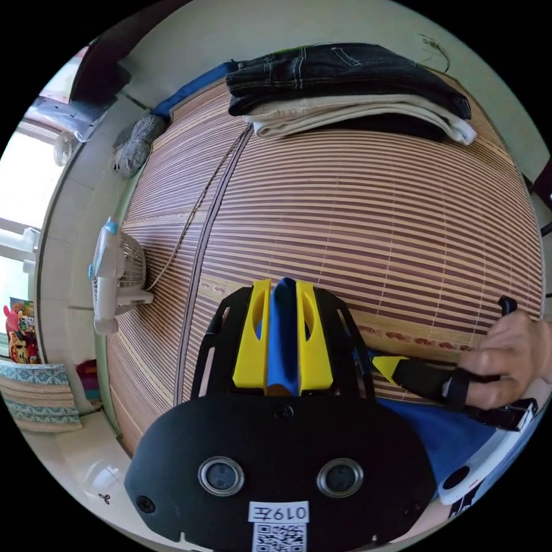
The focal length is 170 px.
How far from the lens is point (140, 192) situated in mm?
866

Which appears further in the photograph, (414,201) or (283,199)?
(283,199)

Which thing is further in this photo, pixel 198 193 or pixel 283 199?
pixel 198 193

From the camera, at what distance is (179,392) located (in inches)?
17.38

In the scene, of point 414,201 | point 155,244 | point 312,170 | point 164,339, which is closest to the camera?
point 414,201

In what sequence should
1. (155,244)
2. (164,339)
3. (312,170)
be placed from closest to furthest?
(312,170) → (164,339) → (155,244)

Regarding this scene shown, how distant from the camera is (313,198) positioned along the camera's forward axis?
1.161 feet

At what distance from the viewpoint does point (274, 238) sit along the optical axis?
0.381 meters

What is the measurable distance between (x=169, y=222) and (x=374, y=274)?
2.374ft

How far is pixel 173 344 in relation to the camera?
0.488 meters

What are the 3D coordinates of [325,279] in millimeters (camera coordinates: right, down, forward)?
(97, 6, 320)

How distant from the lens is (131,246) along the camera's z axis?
1.777 ft

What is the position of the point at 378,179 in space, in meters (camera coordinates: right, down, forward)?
(0.222, -0.214, 0.298)

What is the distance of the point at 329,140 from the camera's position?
0.356m

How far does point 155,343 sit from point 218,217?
54.7cm

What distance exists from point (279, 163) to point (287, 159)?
24 millimetres

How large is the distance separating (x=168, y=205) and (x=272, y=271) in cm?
61.3

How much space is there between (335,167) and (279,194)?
150mm

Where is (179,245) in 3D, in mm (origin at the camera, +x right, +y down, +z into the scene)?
(-342, -109, 540)

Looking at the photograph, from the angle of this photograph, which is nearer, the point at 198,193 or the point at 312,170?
the point at 312,170

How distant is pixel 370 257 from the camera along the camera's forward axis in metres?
0.291

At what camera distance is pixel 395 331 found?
25.2 centimetres

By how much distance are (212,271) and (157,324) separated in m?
0.360
